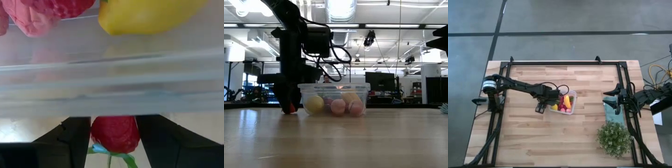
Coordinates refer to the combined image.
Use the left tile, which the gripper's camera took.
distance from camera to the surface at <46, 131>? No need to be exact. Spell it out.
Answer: One hundred twenty-three millimetres.
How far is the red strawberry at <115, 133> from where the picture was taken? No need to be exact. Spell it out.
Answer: Eighty-eight millimetres.
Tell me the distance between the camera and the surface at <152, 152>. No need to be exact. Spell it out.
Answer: Eighty-two millimetres.
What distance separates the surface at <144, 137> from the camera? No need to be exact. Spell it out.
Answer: Ninety-one millimetres.
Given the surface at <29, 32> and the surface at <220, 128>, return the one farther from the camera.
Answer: The surface at <220, 128>.
